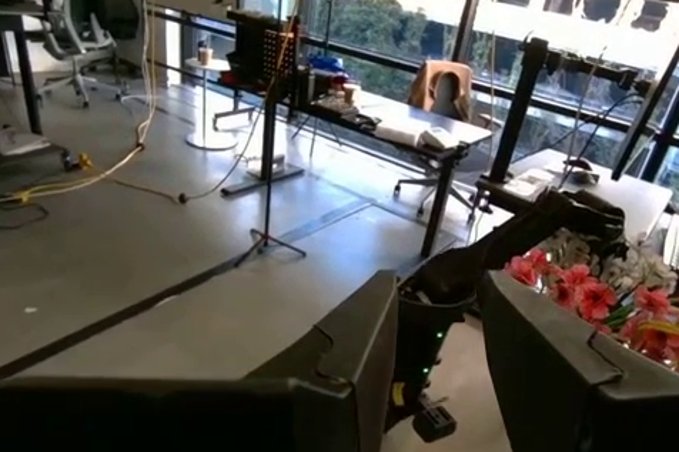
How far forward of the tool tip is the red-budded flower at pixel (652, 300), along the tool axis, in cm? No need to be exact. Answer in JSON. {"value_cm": 29}
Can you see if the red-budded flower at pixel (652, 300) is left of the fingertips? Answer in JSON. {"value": false}
